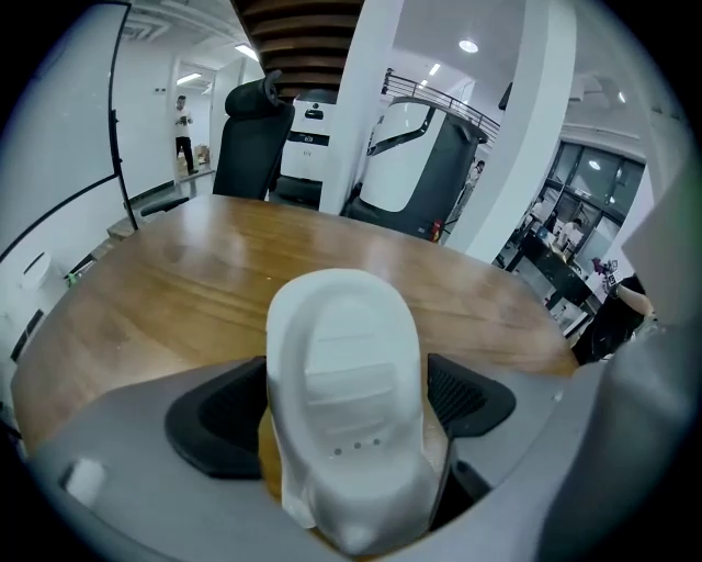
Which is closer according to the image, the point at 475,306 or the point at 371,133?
the point at 475,306

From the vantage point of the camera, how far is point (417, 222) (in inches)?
44.26

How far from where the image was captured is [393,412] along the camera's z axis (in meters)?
0.086

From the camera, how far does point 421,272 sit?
0.271 metres

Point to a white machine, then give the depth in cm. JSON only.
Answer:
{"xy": [411, 165], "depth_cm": 92.6}

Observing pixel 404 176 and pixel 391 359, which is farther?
pixel 404 176

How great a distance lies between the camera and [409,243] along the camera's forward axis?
0.352m

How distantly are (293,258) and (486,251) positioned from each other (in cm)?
100.4

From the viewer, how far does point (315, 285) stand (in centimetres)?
9.6

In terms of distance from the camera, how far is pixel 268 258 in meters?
0.213

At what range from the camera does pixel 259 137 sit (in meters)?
0.434

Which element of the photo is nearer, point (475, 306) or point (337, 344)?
point (337, 344)

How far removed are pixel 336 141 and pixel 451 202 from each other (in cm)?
86.3

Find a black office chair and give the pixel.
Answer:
(247,126)

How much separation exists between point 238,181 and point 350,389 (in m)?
0.770

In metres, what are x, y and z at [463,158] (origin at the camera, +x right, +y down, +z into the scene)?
(0.743, -0.804, 0.829)

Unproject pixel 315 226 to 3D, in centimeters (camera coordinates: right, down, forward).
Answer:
(-7.0, -10.3, 30.9)

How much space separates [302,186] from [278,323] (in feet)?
5.698

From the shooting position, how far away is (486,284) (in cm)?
30.4
